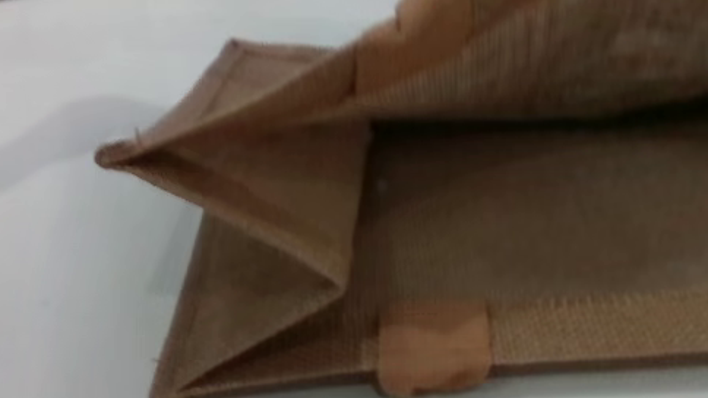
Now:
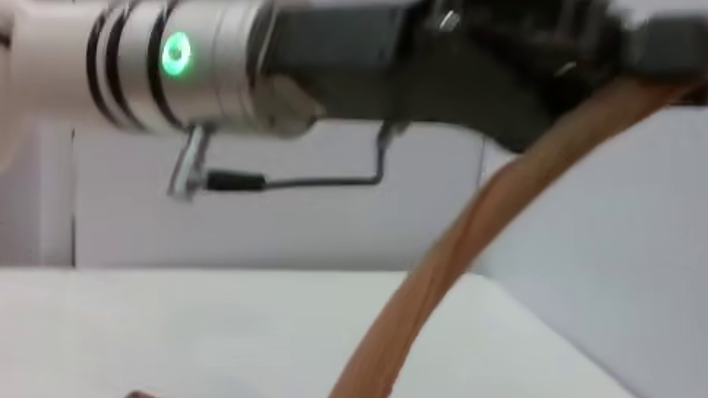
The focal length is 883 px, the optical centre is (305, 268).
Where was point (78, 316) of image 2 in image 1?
[162, 11]
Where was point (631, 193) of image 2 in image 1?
out of view
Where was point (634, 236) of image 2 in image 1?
out of view
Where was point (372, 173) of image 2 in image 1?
out of view
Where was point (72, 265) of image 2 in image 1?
out of view
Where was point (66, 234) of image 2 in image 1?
out of view
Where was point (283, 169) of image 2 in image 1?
out of view
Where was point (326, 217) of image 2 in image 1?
out of view
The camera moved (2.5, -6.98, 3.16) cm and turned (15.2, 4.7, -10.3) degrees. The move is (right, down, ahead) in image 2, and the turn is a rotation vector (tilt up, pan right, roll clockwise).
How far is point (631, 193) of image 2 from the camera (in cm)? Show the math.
Same point in image 1: out of view, so can't triangulate
Depth ≈ 65.7 cm
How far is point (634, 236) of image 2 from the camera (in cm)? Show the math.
Same point in image 1: out of view, so can't triangulate
Depth ≈ 65.3 cm
